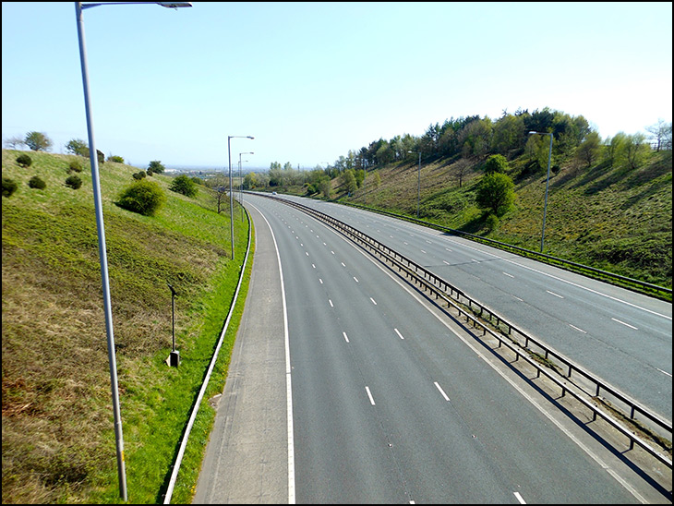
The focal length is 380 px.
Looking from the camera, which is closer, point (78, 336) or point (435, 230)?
point (78, 336)

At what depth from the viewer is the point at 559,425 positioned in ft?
39.9

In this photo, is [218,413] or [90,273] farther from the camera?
[90,273]

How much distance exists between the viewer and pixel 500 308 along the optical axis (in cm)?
2239

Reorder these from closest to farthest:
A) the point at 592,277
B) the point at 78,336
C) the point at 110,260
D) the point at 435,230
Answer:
the point at 78,336 → the point at 110,260 → the point at 592,277 → the point at 435,230

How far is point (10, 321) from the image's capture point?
1302 cm

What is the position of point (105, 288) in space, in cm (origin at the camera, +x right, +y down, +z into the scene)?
(-543, 83, 901)

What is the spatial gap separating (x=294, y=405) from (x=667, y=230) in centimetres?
2028

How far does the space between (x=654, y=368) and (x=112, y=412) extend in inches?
783

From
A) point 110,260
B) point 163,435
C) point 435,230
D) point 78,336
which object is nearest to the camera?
point 163,435

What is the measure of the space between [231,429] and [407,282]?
1901cm

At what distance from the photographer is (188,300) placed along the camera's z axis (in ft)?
71.1

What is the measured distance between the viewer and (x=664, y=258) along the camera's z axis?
805 inches

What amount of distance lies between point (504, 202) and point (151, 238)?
40.5 metres

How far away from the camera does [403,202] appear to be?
78.2 metres

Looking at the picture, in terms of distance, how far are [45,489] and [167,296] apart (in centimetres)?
1227

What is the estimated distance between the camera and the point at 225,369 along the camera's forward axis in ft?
51.9

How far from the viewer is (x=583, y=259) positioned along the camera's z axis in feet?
98.5

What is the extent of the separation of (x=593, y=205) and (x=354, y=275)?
23.7 meters

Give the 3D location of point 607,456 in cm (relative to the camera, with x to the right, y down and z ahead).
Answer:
(759, 570, 1074)

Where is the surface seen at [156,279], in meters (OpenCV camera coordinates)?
(-10.18, 1.48, 21.64)

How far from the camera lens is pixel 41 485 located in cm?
899

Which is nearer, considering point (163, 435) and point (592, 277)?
point (163, 435)
